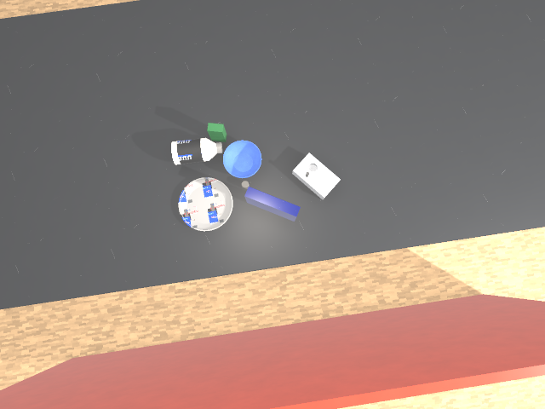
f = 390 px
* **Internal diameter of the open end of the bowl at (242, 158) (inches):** 4.1
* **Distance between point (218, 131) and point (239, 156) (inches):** 4.2
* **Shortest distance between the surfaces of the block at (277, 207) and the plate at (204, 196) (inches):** 1.5
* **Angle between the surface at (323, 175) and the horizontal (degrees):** 0
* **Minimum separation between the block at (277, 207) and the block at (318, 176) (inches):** 2.9
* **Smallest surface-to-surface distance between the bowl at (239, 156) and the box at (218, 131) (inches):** 1.0
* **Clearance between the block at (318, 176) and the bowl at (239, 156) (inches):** 3.5
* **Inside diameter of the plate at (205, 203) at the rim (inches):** 5.7
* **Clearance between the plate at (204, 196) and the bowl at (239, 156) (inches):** 1.3
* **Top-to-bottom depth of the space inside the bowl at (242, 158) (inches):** 1.4
